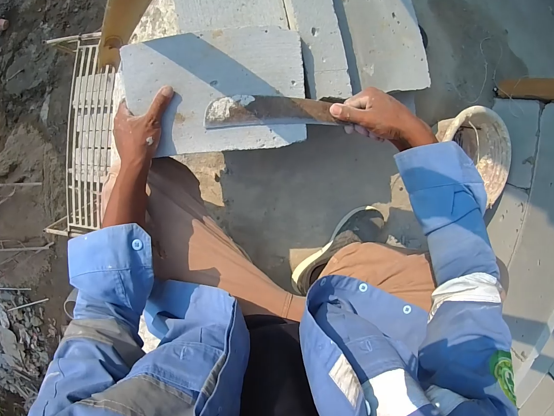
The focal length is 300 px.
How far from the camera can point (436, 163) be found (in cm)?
35.1

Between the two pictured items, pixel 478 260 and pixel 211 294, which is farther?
pixel 211 294

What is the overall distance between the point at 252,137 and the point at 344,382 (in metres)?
0.364

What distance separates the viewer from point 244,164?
68.0 cm

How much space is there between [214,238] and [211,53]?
0.304 metres

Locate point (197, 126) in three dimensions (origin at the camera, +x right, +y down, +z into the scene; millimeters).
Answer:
(-122, -129, 443)

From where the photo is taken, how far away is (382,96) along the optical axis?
40.2 centimetres

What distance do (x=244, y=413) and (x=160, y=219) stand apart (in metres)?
0.337

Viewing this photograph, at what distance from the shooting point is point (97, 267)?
0.324m

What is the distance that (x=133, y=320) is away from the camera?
328 mm

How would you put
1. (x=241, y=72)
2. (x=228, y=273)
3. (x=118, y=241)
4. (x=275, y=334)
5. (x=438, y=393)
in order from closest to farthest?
(x=438, y=393) → (x=118, y=241) → (x=275, y=334) → (x=241, y=72) → (x=228, y=273)

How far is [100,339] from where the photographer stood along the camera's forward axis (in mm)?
258

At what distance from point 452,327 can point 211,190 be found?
579mm

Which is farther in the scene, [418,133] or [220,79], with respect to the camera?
[220,79]

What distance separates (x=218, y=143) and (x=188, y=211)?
0.408 ft

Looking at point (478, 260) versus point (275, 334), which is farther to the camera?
point (275, 334)

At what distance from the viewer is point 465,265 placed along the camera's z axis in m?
0.305

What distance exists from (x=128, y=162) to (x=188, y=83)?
0.505ft

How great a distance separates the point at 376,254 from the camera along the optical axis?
1.965 ft

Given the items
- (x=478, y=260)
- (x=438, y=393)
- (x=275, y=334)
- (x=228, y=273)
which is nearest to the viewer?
(x=438, y=393)

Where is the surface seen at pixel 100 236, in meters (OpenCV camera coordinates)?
(-0.228, 0.035, 0.336)

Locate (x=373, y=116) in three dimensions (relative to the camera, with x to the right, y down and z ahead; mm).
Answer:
(143, -133, 404)

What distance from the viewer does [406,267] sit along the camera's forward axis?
0.492 meters
